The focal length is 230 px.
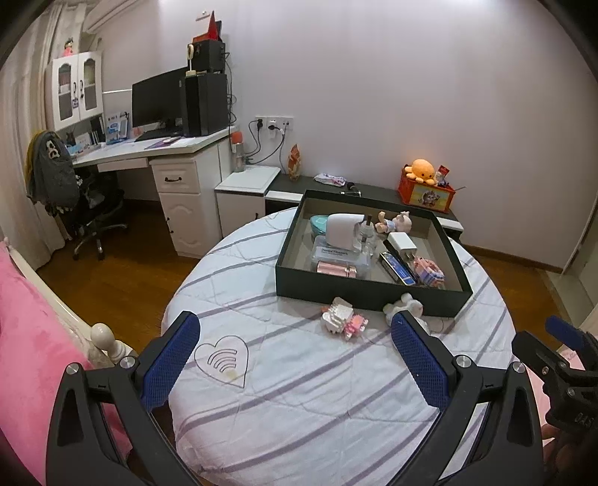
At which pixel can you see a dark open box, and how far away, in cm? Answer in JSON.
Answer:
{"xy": [368, 294], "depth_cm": 27.8}

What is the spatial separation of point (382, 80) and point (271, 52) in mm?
684

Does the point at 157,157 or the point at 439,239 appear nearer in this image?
the point at 439,239

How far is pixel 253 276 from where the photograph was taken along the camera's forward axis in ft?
1.099

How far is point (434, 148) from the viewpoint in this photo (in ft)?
3.908

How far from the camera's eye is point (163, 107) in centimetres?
115.6

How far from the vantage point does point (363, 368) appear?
0.747ft

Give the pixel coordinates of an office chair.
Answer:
(90, 220)

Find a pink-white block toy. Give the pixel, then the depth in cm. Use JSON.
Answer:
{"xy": [342, 318], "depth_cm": 25.8}

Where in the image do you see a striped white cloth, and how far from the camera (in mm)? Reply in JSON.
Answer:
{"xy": [310, 385], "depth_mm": 212}

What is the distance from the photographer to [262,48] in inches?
39.52

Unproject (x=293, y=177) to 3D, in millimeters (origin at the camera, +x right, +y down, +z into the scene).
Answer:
(0, -432, 1405)

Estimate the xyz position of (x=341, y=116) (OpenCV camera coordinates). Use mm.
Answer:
(291, -780, 1213)

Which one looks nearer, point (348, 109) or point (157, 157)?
point (157, 157)

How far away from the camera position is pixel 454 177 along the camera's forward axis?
4.138ft

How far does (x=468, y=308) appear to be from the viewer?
28.6 centimetres

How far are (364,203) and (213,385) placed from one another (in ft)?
1.335

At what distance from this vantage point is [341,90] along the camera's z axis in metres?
1.111

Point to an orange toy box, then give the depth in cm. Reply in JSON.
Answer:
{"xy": [426, 190], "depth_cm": 116.6}

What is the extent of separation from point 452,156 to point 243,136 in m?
1.409

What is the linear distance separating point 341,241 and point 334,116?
1197 mm

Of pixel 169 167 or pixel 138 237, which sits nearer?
pixel 169 167

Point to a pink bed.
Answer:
(26, 337)
